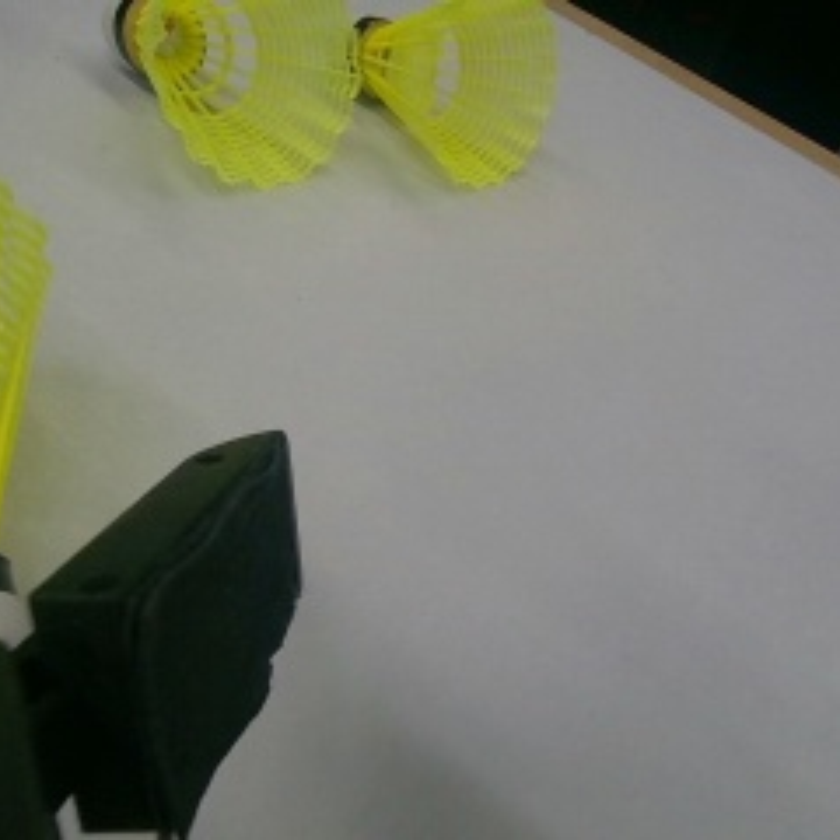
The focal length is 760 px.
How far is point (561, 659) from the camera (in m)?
0.148
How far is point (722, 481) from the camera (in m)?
0.198
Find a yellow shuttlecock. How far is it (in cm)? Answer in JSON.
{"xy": [264, 96], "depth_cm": 23.7}
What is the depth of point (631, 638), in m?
0.156
